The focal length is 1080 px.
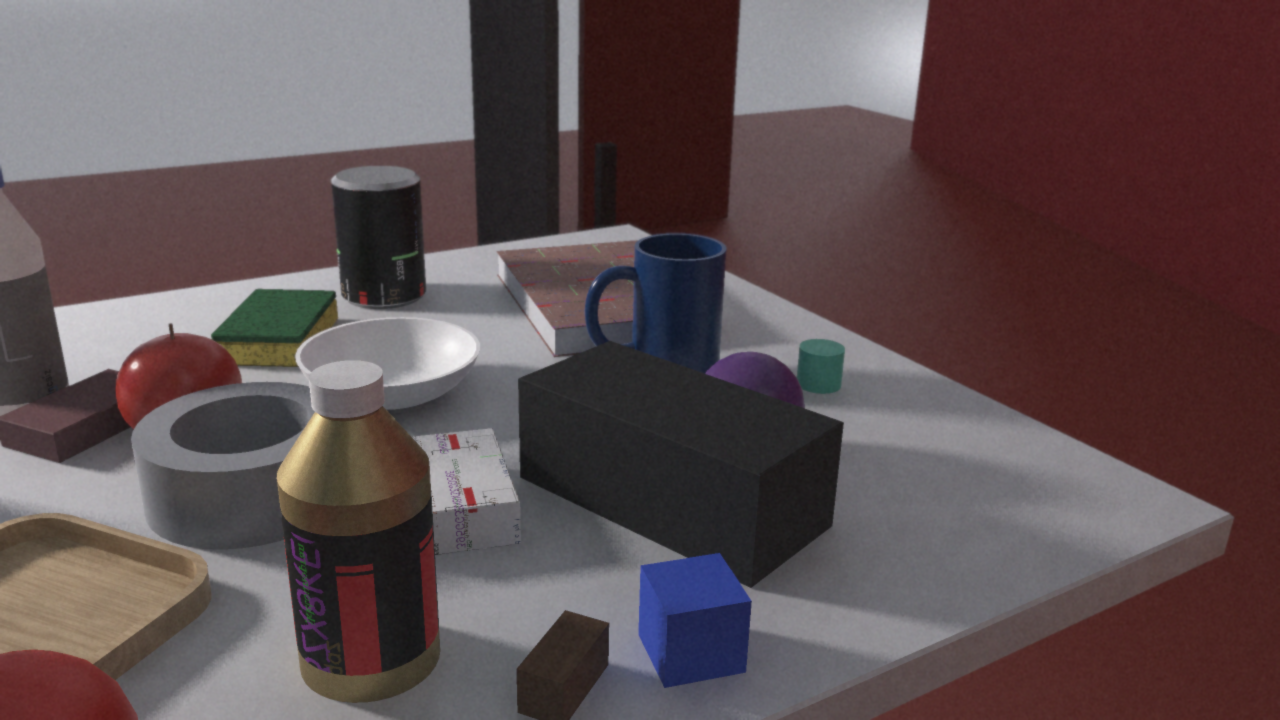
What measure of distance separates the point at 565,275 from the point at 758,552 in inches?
17.64

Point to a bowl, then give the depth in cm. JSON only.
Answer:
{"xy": [398, 355], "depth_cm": 81.4}

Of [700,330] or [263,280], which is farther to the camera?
[263,280]

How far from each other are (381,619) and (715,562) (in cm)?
15.7

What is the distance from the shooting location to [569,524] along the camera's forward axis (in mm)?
619

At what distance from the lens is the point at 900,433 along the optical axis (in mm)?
737

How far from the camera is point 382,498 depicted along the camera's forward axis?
444 mm

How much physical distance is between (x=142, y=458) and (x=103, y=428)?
0.138m

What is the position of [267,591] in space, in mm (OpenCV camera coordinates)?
(-191, 119, 553)

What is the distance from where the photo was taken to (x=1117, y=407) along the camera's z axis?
8.873 ft

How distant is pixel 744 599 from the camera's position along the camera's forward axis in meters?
0.489

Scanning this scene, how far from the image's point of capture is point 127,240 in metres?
3.769

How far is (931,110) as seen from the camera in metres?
5.285

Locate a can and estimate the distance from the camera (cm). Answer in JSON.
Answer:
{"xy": [379, 236], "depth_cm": 90.3}

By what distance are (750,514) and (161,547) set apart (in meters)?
0.305

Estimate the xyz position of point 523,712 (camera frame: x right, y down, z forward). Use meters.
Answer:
(-0.051, 0.155, 0.474)

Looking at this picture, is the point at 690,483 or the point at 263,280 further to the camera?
the point at 263,280

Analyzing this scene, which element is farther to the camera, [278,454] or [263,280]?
[263,280]

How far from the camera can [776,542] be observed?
1.881ft
